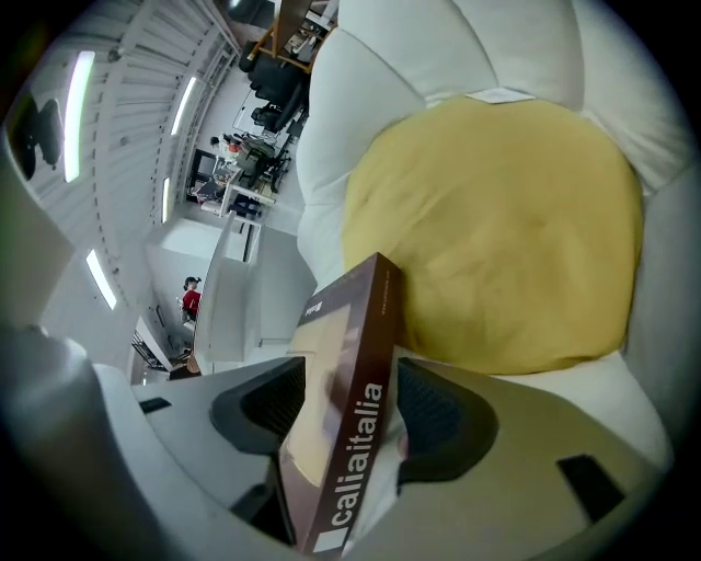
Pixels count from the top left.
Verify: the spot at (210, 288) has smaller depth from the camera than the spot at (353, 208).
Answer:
No.
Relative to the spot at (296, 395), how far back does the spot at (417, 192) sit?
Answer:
About 64 millimetres.
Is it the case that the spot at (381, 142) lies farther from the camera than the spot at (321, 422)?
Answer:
Yes.
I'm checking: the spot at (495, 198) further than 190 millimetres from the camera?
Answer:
No.
